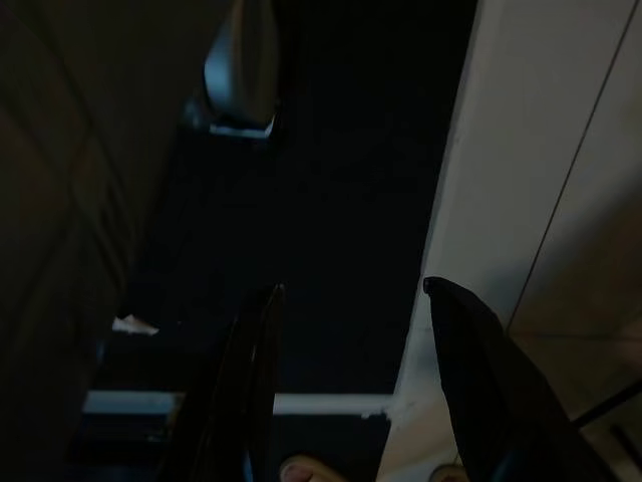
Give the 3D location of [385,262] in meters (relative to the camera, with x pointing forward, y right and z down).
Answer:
(0.644, 0.102, 0.041)

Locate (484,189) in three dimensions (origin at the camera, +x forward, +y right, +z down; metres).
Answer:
(0.616, 0.247, -0.071)

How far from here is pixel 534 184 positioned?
62.7 cm

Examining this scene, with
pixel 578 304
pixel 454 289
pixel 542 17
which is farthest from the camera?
pixel 578 304

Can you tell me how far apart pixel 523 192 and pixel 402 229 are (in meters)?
0.198

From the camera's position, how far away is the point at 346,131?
554 millimetres

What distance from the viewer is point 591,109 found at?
0.580 m

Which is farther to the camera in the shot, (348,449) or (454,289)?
(348,449)

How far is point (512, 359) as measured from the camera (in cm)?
7.4

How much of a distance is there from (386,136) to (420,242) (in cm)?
17.6

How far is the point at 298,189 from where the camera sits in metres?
0.578

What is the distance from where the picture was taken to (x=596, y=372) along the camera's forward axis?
85.1cm

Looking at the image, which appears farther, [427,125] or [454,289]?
[427,125]

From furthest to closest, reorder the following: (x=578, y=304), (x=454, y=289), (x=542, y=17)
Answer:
(x=578, y=304) > (x=542, y=17) > (x=454, y=289)

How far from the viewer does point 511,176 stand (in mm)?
611

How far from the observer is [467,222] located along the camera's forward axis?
63.5cm

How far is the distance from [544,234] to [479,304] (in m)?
0.673

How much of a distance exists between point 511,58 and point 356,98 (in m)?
0.213

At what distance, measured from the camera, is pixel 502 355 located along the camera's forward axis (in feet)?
0.245

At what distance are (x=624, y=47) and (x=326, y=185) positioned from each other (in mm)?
445

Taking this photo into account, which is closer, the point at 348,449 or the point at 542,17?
the point at 542,17

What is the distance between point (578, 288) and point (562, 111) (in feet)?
1.169

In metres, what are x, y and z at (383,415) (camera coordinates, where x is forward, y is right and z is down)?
(0.801, 0.123, 0.353)
